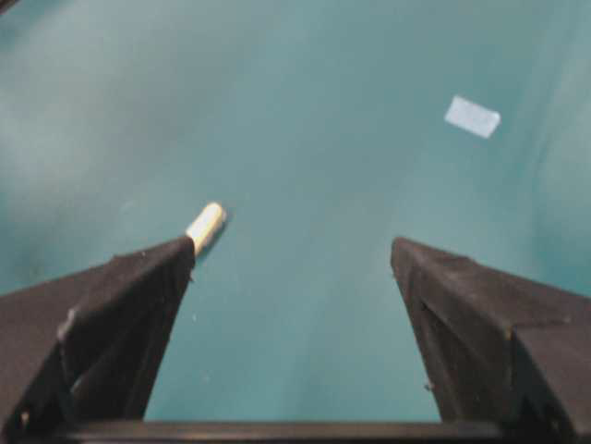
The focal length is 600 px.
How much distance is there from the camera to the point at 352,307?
257 millimetres

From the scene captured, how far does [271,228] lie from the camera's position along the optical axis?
0.866 feet

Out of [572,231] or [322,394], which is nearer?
[322,394]

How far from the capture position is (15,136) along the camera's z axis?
25.5 cm

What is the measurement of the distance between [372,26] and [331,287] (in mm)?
153

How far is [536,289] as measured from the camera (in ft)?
0.328

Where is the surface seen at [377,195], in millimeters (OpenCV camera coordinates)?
(40, -16, 283)

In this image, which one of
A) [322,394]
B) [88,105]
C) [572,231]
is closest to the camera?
[322,394]

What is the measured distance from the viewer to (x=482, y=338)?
0.095 metres

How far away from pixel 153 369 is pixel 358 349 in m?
0.132

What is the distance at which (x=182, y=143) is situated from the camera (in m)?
0.271

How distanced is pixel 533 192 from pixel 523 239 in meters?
0.028

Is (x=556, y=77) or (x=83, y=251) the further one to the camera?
(x=556, y=77)

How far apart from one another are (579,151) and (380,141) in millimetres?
113

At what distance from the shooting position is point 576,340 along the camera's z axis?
8.2cm

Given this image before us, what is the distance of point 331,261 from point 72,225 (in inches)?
4.31

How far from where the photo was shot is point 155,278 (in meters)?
0.122

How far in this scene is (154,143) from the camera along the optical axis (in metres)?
0.268

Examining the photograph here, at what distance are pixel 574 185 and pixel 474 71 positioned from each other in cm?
8.1

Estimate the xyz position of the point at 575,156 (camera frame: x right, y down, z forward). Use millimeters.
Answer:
(151, -39, 320)

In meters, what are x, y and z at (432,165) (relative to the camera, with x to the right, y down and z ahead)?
(0.069, -0.032, 0.297)

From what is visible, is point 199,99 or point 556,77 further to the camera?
point 556,77

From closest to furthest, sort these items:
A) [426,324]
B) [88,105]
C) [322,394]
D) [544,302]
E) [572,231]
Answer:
1. [544,302]
2. [426,324]
3. [322,394]
4. [88,105]
5. [572,231]
